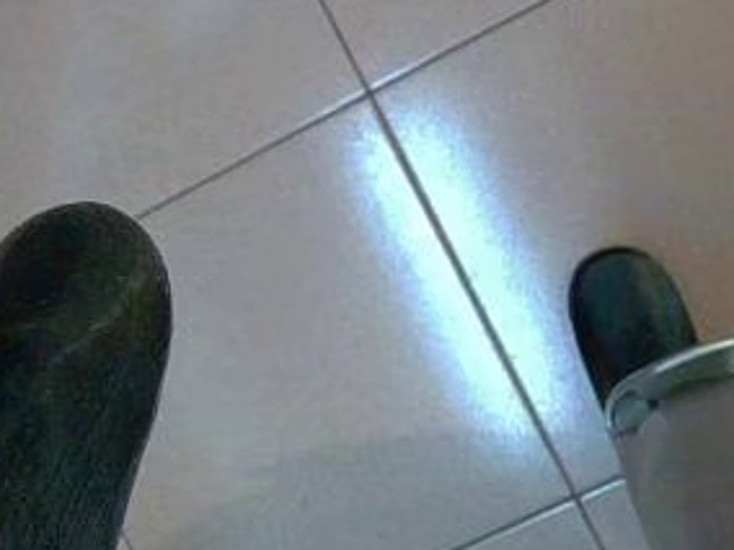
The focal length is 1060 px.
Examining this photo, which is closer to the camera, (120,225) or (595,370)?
(120,225)

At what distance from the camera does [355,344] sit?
688mm

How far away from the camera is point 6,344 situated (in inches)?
3.02

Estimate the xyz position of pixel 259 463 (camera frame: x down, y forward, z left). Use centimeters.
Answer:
(12.8, 71.4, 7.2)

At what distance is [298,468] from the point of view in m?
0.71

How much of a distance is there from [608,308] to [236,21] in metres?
0.30

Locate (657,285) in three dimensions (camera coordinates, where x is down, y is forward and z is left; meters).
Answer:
(0.007, 0.638, -0.181)

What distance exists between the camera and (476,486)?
0.69 metres

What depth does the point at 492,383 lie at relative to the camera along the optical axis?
0.67 m

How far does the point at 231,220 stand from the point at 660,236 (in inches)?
10.95

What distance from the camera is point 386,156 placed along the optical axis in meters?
0.67

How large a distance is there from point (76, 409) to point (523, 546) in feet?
2.10

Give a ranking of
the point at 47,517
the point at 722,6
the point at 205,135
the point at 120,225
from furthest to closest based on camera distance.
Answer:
the point at 205,135 → the point at 722,6 → the point at 120,225 → the point at 47,517

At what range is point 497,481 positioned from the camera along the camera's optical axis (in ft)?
2.24

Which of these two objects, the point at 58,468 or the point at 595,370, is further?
the point at 595,370

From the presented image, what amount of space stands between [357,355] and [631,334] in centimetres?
17.8

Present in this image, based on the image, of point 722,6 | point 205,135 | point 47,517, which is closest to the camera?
point 47,517

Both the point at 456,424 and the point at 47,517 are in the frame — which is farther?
the point at 456,424

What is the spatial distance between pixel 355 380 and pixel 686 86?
0.930 ft

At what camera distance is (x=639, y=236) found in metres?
0.64

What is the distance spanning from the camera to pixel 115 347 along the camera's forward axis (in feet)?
0.29

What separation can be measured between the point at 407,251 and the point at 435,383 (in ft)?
0.29

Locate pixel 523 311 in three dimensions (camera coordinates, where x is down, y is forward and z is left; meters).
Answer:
(0.023, 0.664, -0.101)
